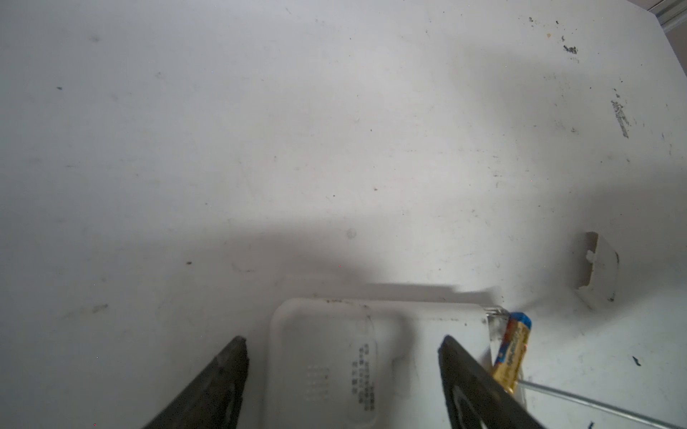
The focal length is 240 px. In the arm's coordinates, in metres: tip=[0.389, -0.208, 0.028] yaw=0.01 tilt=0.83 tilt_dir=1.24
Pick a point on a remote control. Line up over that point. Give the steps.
Remote control: at (335, 353)
Where the gripper would land: (338, 347)
Error right in the image ≈ -0.002 m
Error up in the image ≈ -0.002 m
Image right, in the arm's axes = (cos(yaw), sin(yaw)) = (cos(0.01), sin(0.01)) = (1.000, 0.010)
Image up, in the arm's axes = (-sin(yaw), cos(yaw)) = (-0.010, 1.000)
Move = error right × image right + error up × image up = -0.002 × (1.000, 0.010) + (-0.002) × (-0.010, 1.000) = (-0.002, -0.002) m
New position = tip + move = (0.389, -0.208) + (-0.002, -0.002) = (0.387, -0.210) m
Distance to move = √((-0.002)² + (-0.002)²) = 0.003 m
Lined up before moving (within 0.02 m)? 0.003 < 0.02, so yes
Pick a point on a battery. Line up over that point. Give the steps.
Battery: at (512, 353)
Where the gripper would land: (338, 347)
Error right in the image ≈ 0.090 m
Error up in the image ≈ -0.008 m
Image right, in the arm's axes = (cos(yaw), sin(yaw)) = (cos(0.01), sin(0.01)) = (1.000, 0.010)
Image up, in the arm's axes = (-sin(yaw), cos(yaw)) = (-0.010, 1.000)
Move = error right × image right + error up × image up = 0.090 × (1.000, 0.010) + (-0.008) × (-0.010, 1.000) = (0.090, -0.007) m
New position = tip + move = (0.389, -0.208) + (0.090, -0.007) = (0.479, -0.215) m
Distance to move = √(0.090² + (-0.007)²) = 0.090 m
Lined up before moving (within 0.02 m)? 0.090 ≥ 0.02, so no
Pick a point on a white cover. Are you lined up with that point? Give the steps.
White cover: at (595, 267)
Where the gripper would land: (338, 347)
Error right in the image ≈ 0.192 m
Error up in the image ≈ 0.033 m
Image right, in the arm's axes = (cos(yaw), sin(yaw)) = (cos(0.01), sin(0.01)) = (1.000, 0.010)
Image up, in the arm's axes = (-sin(yaw), cos(yaw)) = (-0.010, 1.000)
Move = error right × image right + error up × image up = 0.192 × (1.000, 0.010) + 0.033 × (-0.010, 1.000) = (0.192, 0.035) m
New position = tip + move = (0.389, -0.208) + (0.192, 0.035) = (0.581, -0.173) m
Distance to move = √(0.192² + 0.035²) = 0.195 m
Lined up (within 0.02 m)? 0.195 ≥ 0.02, so no
